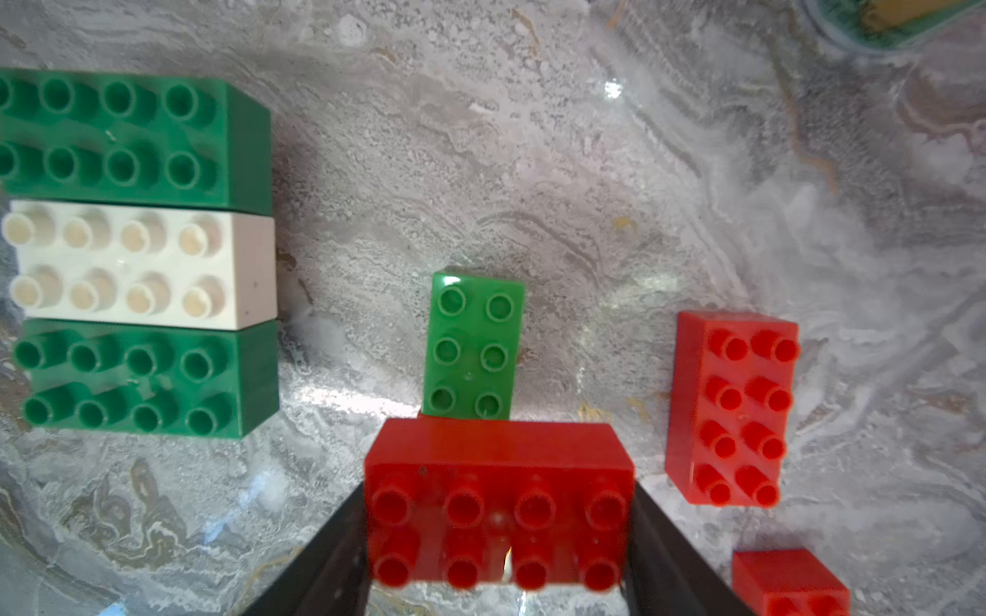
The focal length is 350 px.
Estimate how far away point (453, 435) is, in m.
0.087
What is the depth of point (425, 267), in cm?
13.6
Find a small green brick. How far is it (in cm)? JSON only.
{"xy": [472, 347], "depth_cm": 11.8}
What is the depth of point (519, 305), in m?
0.117
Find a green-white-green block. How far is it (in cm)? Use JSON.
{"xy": [139, 251], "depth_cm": 9.5}
